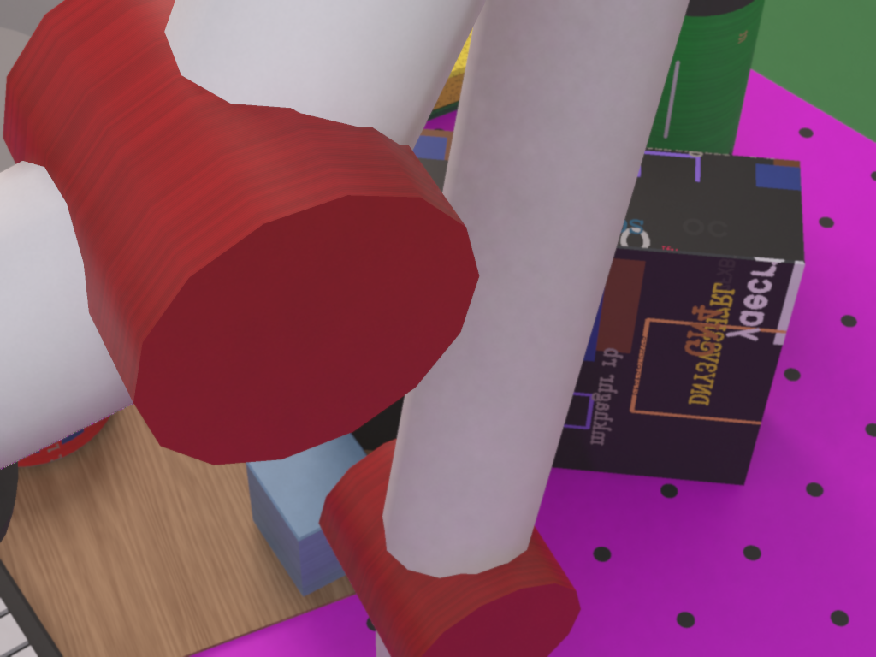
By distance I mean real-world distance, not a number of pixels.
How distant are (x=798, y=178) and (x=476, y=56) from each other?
344 mm

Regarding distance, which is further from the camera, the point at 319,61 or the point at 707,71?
the point at 707,71

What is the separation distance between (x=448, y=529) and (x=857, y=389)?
0.398 meters

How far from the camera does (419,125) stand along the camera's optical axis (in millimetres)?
286

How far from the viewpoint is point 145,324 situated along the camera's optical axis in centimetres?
25.7

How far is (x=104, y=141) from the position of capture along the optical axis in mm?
271

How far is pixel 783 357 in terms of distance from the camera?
849mm

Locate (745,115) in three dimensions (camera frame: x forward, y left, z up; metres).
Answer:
(0.961, -0.174, 0.121)

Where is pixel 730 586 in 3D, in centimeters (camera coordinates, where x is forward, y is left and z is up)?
(76.4, -13.1, -11.6)

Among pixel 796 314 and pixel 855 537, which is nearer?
pixel 855 537

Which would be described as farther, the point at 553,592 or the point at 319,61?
the point at 553,592

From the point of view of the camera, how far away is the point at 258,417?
0.285 metres

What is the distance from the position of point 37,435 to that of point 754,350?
0.471m

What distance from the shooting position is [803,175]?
93.1 centimetres

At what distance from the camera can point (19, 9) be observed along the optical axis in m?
0.993

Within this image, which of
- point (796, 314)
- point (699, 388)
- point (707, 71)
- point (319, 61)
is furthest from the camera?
point (796, 314)

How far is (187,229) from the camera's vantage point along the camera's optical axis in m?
0.256

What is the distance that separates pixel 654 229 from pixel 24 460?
0.314 metres

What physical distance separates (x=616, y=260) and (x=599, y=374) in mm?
75

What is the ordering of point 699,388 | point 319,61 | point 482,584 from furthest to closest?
1. point 699,388
2. point 482,584
3. point 319,61

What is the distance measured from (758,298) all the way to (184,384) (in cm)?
45.9

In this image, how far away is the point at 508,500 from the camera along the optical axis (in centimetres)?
48.8

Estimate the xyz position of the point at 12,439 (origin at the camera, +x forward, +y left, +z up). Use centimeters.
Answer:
(29.3, 7.4, -1.9)
